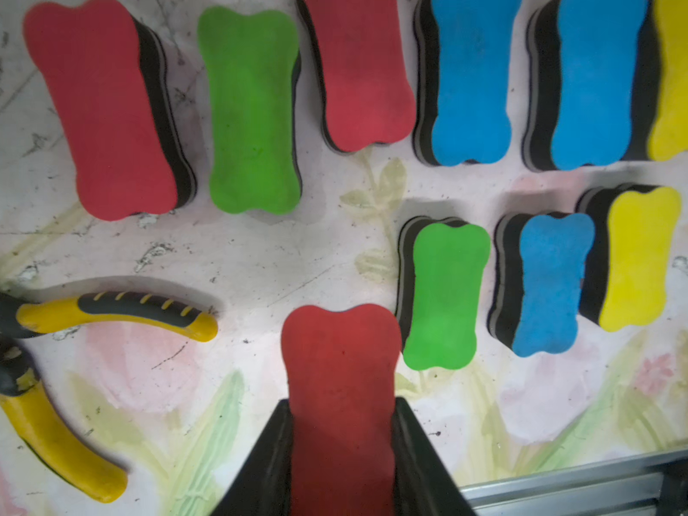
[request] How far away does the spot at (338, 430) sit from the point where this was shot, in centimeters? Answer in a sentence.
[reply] Seen from the camera, the spot at (338, 430) lies at a depth of 8.7 cm.
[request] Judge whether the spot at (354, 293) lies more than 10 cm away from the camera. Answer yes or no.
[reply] yes
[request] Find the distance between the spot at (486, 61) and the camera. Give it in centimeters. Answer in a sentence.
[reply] The estimated depth of the spot at (486, 61) from the camera is 11.7 cm.
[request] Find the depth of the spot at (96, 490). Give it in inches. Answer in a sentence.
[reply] The spot at (96, 490) lies at roughly 6.0 in from the camera.
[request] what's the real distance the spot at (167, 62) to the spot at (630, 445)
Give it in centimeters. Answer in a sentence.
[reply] The estimated distance from the spot at (630, 445) to the spot at (167, 62) is 35.6 cm.
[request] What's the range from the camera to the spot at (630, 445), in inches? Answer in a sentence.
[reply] The z-distance from the camera to the spot at (630, 445) is 8.3 in.
